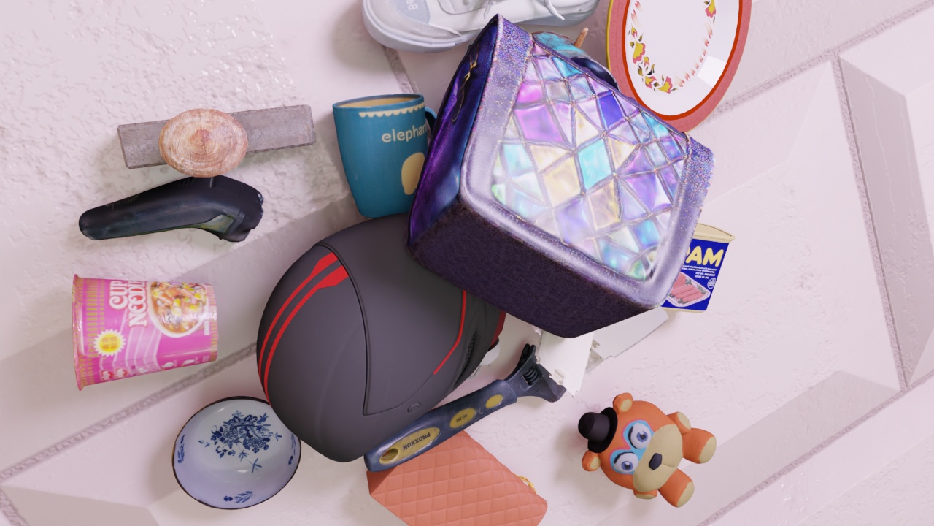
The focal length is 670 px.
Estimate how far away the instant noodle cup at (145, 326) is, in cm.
57.9
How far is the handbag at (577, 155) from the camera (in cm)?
53.3
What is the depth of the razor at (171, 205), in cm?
58.8
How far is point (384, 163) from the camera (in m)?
0.584
